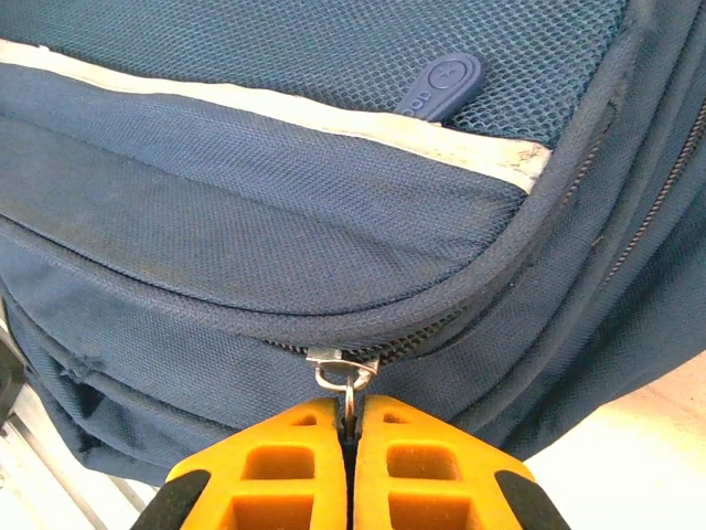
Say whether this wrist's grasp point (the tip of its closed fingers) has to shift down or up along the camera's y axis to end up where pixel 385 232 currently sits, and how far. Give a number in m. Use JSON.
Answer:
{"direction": "up", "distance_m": 0.040}

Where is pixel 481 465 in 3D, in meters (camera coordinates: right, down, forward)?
(0.019, 0.030, 0.064)

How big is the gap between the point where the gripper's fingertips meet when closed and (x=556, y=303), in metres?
0.059

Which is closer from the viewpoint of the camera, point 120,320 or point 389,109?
point 389,109

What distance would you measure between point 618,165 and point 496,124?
0.035 meters

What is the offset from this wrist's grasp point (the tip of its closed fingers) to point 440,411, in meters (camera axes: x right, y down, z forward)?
(0.023, 0.005, 0.018)

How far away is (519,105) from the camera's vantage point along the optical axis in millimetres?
89

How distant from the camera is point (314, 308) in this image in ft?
0.279

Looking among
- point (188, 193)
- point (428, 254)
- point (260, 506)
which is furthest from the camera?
point (188, 193)

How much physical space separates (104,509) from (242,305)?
0.827 feet

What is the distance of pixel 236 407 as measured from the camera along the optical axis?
11.6cm

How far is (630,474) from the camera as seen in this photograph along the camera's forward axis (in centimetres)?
15.8

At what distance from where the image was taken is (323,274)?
89 mm

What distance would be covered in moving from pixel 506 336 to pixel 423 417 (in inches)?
1.53

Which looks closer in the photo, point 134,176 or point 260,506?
point 260,506

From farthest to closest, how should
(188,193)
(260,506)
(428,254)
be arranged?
(188,193)
(428,254)
(260,506)

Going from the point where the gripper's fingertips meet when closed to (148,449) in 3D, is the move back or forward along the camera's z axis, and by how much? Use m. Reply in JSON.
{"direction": "forward", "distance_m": 0.059}

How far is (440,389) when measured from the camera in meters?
0.109

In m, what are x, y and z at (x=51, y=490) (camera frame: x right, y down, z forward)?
(-0.192, 0.146, 0.277)

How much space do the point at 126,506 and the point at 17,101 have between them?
0.742ft

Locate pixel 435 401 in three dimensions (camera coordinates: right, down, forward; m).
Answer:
(0.022, 0.035, 0.110)

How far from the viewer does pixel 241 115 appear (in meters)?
0.105

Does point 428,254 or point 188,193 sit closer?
point 428,254

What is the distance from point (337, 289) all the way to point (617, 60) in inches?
2.85

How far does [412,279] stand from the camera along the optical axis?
0.277 ft

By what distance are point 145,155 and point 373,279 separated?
74 millimetres

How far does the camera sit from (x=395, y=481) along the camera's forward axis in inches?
2.37
